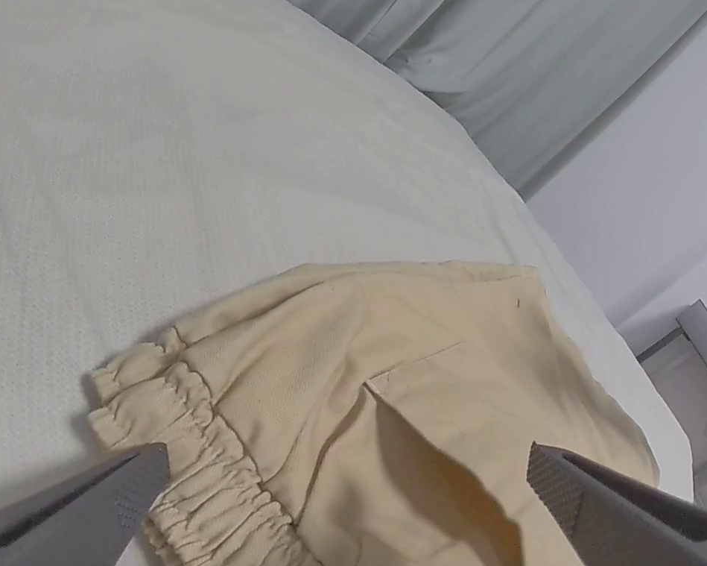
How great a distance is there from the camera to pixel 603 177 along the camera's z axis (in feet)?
5.816

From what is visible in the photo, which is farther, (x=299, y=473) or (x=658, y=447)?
(x=658, y=447)

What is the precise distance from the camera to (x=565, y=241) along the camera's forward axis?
1905 mm

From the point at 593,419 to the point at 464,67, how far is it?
4.438 feet

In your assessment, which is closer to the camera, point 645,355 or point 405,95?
point 405,95

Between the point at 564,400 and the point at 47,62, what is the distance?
428mm

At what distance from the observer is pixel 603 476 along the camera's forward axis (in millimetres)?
68

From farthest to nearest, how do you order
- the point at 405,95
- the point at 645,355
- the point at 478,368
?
the point at 645,355 → the point at 405,95 → the point at 478,368

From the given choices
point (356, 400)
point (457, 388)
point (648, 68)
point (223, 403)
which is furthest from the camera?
point (648, 68)

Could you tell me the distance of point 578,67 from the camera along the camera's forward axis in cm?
141.6

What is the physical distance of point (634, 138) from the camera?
1649 mm

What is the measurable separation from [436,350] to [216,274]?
0.109 meters

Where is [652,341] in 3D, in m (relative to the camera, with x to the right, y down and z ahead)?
(1.833, 0.373, 2.023)

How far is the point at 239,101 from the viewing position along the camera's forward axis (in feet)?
0.884

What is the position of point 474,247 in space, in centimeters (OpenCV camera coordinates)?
(13.5, -3.8, 41.9)

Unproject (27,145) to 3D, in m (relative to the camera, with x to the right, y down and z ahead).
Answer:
(-0.136, -0.056, 0.124)

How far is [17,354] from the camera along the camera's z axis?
8.8cm

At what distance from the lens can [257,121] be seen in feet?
0.878

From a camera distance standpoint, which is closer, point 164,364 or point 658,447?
point 164,364

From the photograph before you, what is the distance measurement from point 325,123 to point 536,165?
1873 mm

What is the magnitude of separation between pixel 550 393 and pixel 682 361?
248.5cm

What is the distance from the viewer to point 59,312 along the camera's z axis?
104 mm

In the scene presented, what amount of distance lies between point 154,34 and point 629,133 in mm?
2200
